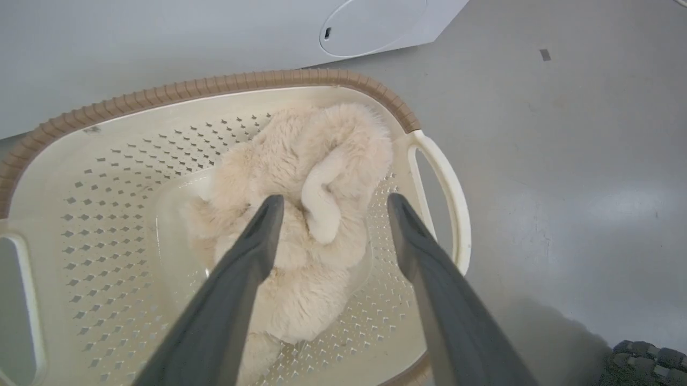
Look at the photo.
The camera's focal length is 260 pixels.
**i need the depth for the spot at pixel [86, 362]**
18.6 centimetres

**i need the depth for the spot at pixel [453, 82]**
38.0 centimetres

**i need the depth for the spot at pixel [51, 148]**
17.1 centimetres

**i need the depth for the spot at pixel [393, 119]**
20.4 centimetres

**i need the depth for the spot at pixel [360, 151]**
16.6 centimetres

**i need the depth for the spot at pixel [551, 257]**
37.1 centimetres

